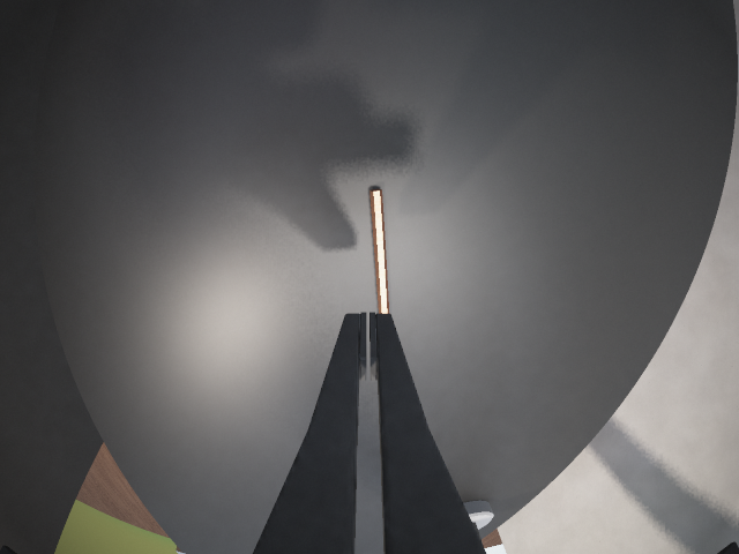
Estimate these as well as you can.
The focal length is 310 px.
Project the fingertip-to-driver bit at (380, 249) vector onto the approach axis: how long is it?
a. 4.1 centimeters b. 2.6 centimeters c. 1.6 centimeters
a
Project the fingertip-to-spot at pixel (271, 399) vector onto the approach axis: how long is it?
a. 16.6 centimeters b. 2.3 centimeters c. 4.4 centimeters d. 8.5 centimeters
c
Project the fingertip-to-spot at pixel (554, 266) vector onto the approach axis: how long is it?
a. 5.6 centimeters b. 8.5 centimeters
a
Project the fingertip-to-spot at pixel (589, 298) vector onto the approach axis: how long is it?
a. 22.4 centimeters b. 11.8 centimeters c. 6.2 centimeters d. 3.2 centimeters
c
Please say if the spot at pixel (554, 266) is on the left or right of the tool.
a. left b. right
b
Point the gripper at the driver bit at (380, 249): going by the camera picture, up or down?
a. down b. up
b
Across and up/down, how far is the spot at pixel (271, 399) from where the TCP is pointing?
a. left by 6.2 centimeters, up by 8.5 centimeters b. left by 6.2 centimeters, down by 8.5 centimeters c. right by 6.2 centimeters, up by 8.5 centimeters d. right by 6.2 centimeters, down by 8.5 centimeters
b
